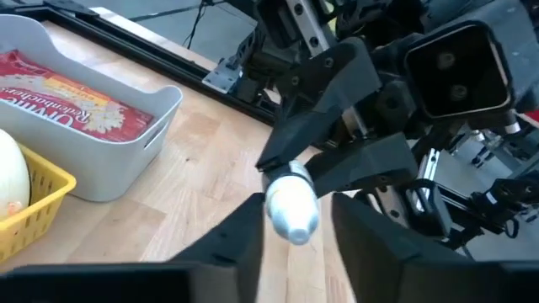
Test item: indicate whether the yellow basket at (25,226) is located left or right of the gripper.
Left
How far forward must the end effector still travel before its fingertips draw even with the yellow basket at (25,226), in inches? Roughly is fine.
2 in
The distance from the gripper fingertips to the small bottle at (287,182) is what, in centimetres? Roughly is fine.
2 cm
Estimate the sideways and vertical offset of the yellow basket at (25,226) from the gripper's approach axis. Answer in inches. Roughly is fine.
Left: 7 in and down: 2 in
